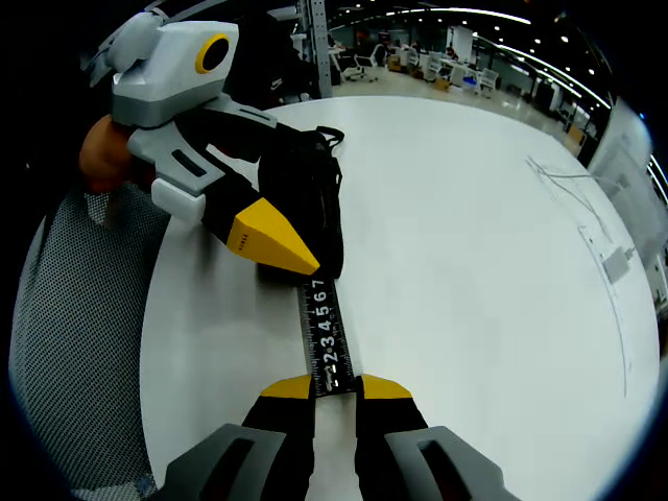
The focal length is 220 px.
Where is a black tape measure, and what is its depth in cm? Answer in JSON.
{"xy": [324, 331], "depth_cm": 12.7}
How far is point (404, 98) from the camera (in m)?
0.399
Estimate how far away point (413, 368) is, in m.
0.124
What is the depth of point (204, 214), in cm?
9.9
